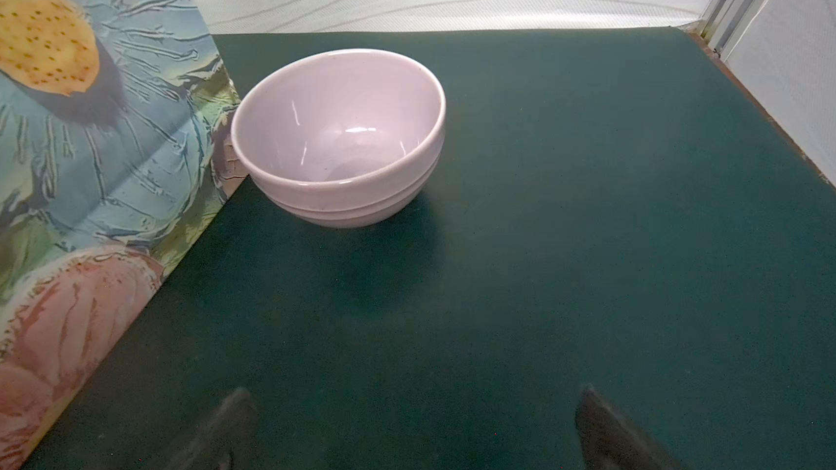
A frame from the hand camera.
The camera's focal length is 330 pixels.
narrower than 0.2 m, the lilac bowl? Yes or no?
yes

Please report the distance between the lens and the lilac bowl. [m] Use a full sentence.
The lilac bowl is at a depth of 0.239 m.

